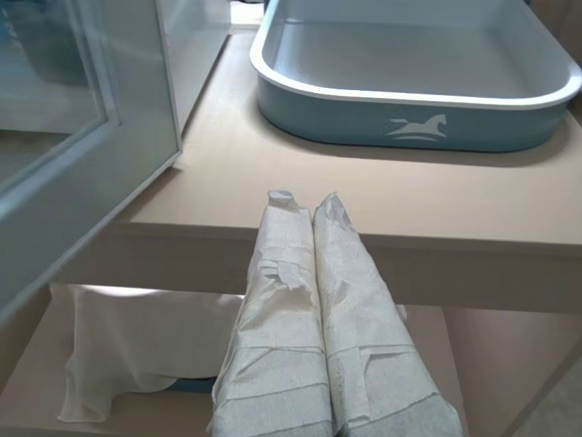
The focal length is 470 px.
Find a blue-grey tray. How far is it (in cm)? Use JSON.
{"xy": [419, 76], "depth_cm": 59.5}
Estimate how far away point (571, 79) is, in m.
0.470
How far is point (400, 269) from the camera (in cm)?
42.2
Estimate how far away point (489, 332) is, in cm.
73.2
